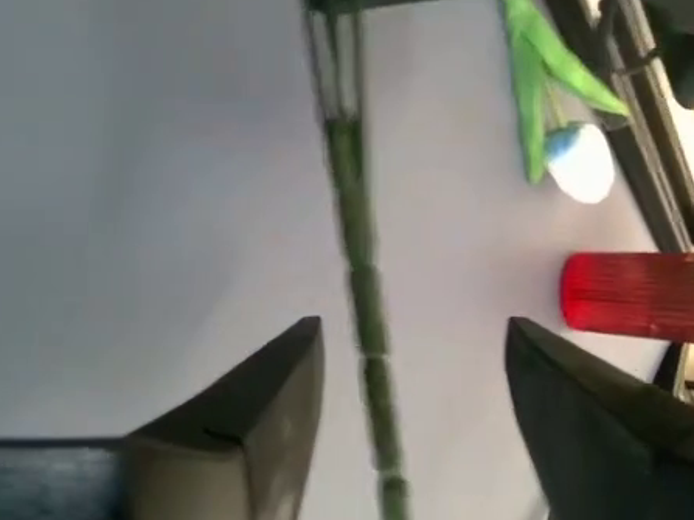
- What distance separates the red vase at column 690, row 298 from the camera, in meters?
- 0.253 m
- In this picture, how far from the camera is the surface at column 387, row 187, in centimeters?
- 19.6 cm
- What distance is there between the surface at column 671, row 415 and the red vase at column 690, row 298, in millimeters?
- 234 mm
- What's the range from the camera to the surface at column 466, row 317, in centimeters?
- 23.2 cm
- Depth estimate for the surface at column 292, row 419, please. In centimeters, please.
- 7.7 cm
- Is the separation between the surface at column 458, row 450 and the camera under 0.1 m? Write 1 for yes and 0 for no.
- 0
